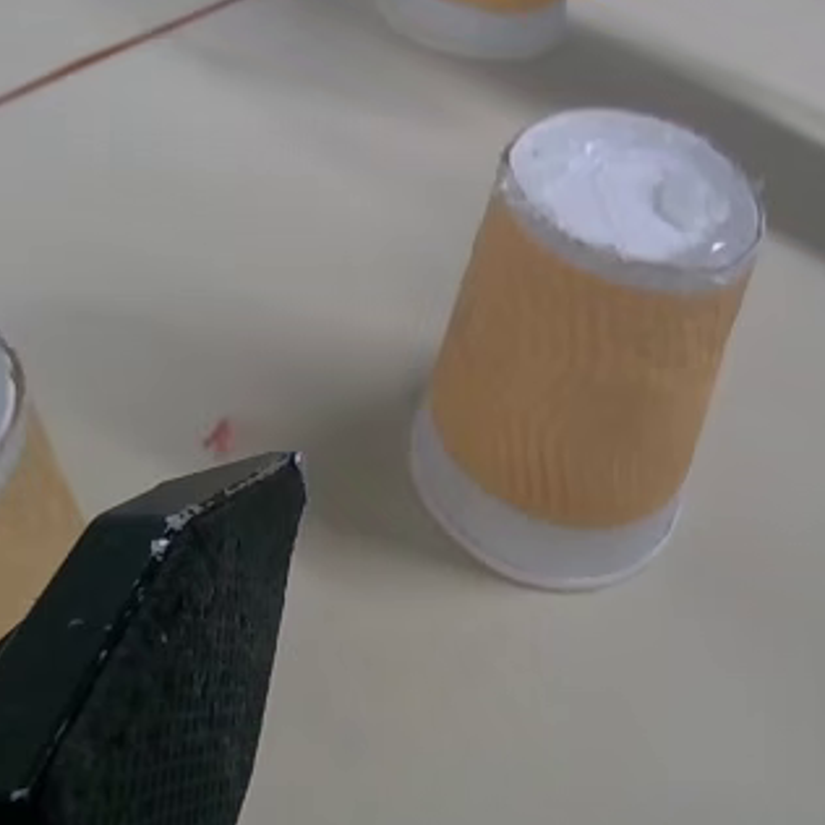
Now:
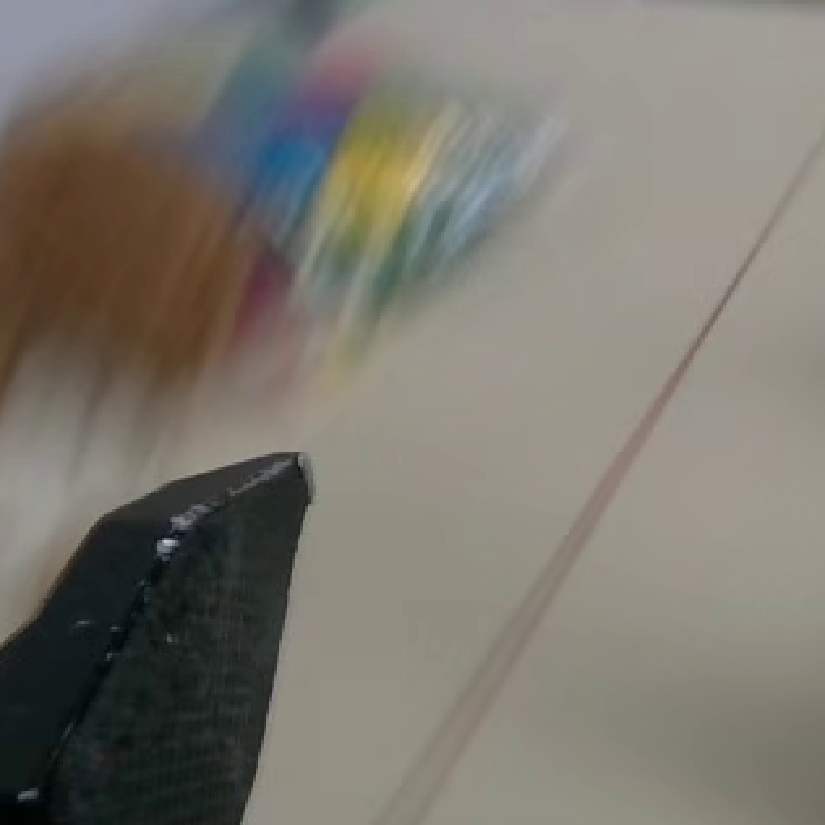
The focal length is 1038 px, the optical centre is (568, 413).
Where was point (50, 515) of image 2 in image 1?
out of view
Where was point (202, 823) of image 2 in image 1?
on the gripper
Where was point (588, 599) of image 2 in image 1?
[57, 120]
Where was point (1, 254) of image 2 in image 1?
out of view
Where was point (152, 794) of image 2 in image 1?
on the gripper
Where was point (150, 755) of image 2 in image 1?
on the gripper
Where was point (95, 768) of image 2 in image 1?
on the gripper
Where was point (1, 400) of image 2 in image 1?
out of view
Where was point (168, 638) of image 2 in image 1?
on the gripper
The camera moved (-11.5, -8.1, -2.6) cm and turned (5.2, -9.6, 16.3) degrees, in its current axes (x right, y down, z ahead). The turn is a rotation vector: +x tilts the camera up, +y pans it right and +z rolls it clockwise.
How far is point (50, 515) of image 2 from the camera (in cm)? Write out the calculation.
Same point in image 1: out of view, so can't triangulate
Depth ≈ 33.1 cm
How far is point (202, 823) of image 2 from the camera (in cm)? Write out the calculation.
Same point in image 1: it moves with the camera, so can't triangulate
Depth ≈ 7.4 cm
